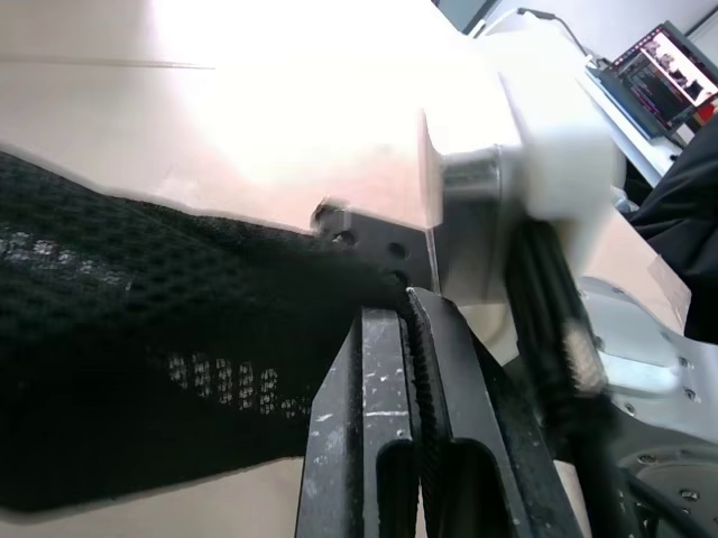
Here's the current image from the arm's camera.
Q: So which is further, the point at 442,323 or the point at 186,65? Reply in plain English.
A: Depth comparison of the point at 442,323 and the point at 186,65: the farther is the point at 186,65.
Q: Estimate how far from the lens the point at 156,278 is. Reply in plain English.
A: The point at 156,278 sits 91mm from the camera.
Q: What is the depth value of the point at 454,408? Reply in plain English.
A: The point at 454,408 lies at roughly 62mm from the camera.
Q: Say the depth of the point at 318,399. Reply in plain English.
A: In this image, the depth of the point at 318,399 is roughly 65mm.
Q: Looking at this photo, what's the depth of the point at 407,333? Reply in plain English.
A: Seen from the camera, the point at 407,333 lies at a depth of 80mm.
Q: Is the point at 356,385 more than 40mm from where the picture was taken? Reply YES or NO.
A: YES.
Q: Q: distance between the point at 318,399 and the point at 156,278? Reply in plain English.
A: Going straight from the point at 318,399 to the point at 156,278 covers 47mm.
